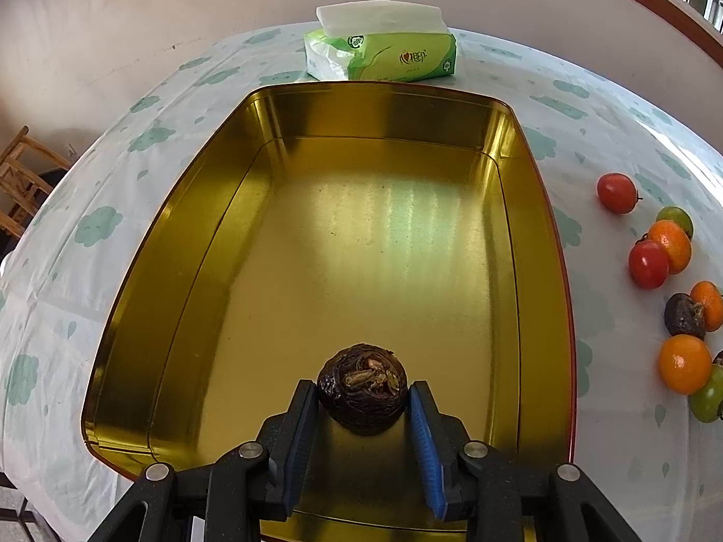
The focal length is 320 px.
The camera sees the gold tin tray seen at <210, 247> at a depth of 17.3 cm.
The camera sees the green tissue pack seen at <380, 50> at a depth of 21.4 cm.
Relative to the camera, the dark wrinkled fruit seen at <363, 394> sits at a depth of 10.9 cm.
In reality, the dark wrinkled fruit seen at <363, 394> is 3.3 cm wide.
